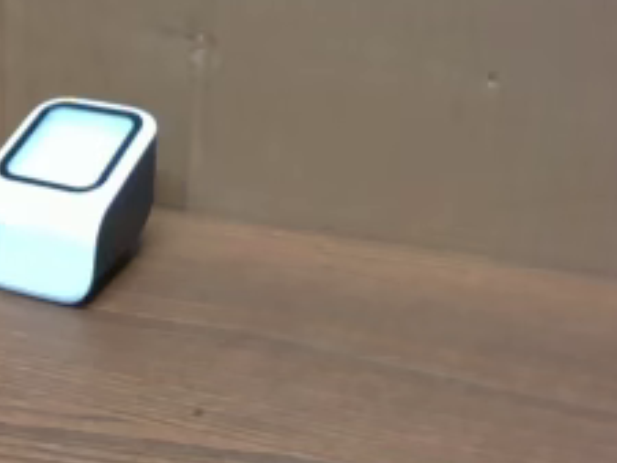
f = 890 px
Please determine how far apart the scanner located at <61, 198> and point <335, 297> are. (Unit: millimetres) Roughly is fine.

approximately 180 mm

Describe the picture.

A white and black device with a pale, dark-rimmed panel on top sits at the left on a brown wood-grain surface, in front of a plain brownish backdrop.

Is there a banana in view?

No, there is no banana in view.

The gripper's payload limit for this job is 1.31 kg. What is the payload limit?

The payload limit is 1.31 kg.

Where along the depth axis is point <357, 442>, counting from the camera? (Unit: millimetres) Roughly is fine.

approximately 432 mm

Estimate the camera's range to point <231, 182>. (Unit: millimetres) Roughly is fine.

approximately 655 mm

